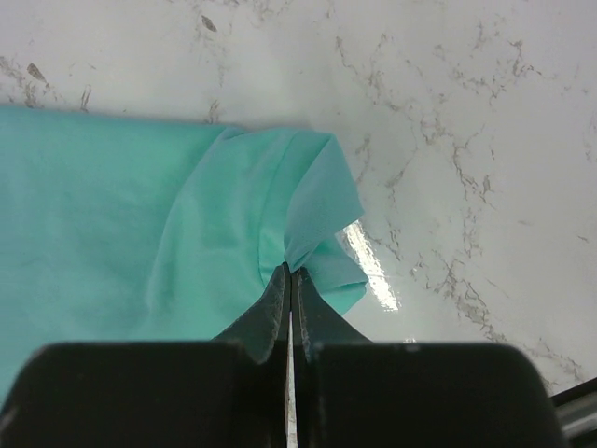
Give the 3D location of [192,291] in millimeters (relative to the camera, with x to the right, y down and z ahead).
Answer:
(-73, 47, 255)

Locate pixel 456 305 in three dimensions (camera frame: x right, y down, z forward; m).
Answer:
(0.119, 0.060, 0.270)

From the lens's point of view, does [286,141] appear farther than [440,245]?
No

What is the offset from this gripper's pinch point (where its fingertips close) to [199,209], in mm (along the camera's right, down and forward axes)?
(-64, -31, 97)

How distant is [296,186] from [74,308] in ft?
0.605

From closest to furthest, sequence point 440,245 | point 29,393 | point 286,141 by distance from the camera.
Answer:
1. point 29,393
2. point 286,141
3. point 440,245

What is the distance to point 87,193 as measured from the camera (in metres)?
0.257

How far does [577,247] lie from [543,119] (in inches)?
3.82

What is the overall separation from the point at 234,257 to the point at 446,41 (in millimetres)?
210

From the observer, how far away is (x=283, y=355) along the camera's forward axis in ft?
0.214

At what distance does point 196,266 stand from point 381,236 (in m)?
0.133

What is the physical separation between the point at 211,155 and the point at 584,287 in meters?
0.288

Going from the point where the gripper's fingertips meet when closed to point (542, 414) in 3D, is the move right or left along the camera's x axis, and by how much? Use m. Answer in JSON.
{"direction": "right", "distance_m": 0.022}

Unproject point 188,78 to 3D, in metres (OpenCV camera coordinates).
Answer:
(-0.076, -0.103, 0.256)

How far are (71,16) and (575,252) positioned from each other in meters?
0.399

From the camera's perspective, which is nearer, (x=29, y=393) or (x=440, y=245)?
(x=29, y=393)

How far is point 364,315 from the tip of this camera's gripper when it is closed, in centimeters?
14.1

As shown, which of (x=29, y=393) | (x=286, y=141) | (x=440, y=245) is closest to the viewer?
(x=29, y=393)

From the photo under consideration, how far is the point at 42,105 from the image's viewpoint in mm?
259

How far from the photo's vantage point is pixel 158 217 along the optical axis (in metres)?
0.256

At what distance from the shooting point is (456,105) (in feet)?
0.841

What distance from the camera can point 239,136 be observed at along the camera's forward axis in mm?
248

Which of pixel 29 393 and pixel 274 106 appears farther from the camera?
pixel 274 106

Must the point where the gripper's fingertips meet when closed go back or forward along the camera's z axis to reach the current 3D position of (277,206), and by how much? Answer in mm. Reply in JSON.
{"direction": "forward", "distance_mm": 92}

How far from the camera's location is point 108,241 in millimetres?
258

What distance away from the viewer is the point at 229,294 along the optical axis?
25.5 cm

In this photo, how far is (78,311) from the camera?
263mm
